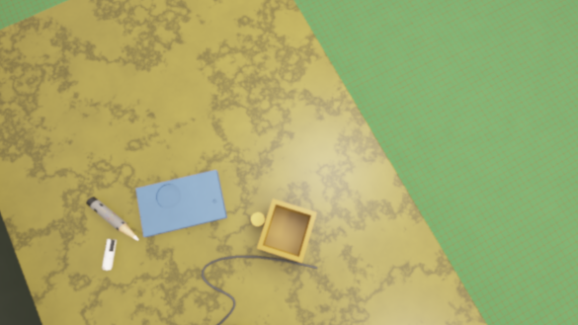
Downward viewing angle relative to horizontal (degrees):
76
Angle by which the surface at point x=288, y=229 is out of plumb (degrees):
90
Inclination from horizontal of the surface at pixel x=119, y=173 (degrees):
0
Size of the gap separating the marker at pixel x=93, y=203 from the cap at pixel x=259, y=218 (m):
0.197
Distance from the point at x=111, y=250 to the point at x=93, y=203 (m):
0.088
